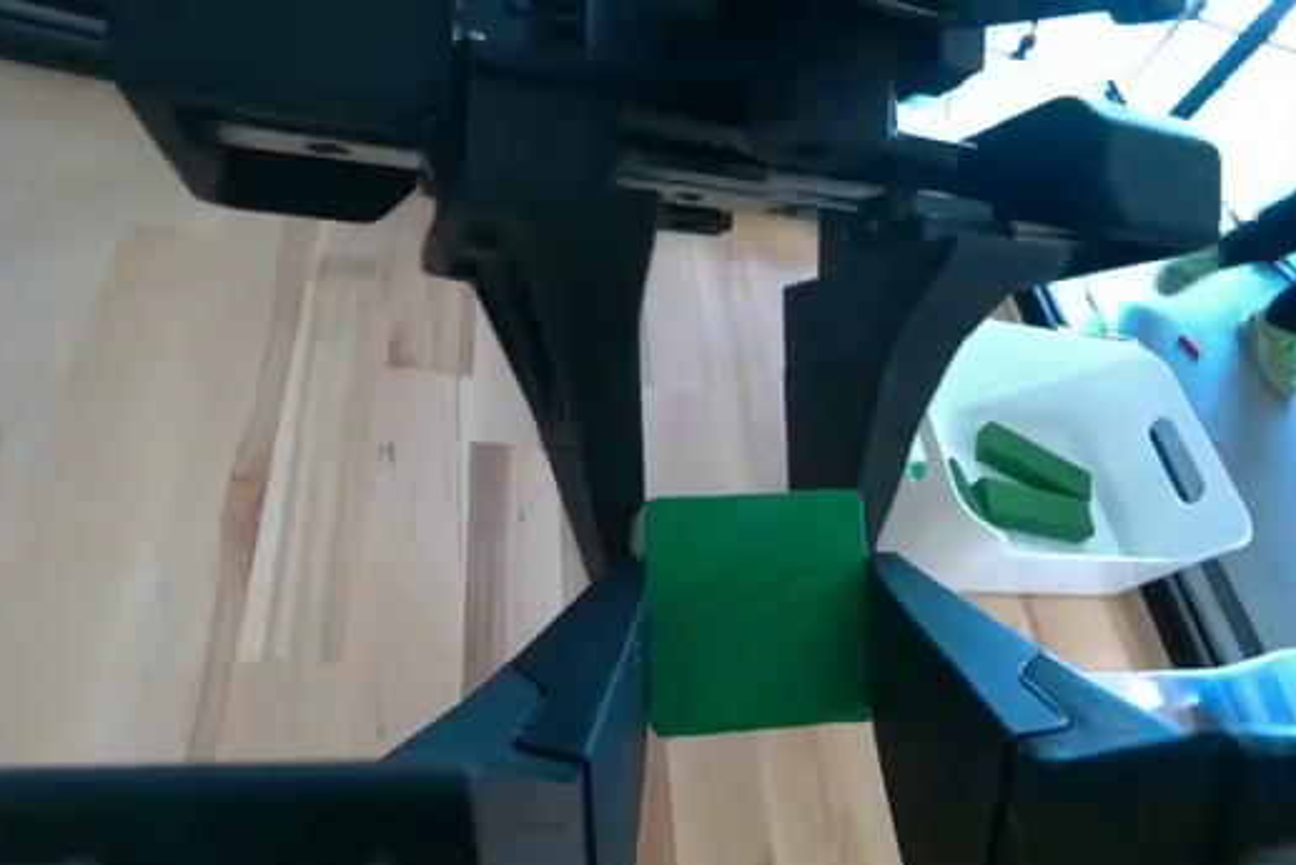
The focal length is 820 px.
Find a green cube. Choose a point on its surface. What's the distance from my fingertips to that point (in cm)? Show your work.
Where the fingertips would meet: at (752, 592), depth ~ 10.9 cm
Green cube: at (753, 555), depth ~ 10.2 cm
Forward = object depth - fingertip depth = 10.2 - 10.9 = -0.7 cm
Right of the fingertips ~ -0.1 cm
Down from the fingertips ~ -0.6 cm
Distance = sqrt(forward**2 + right**2 + down**2) = sqrt((-0.7)**2 + (-0.1)**2 + (-0.6)**2) = 0.9 cm
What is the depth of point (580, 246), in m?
0.122
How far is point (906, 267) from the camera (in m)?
0.156
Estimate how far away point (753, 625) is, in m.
0.100
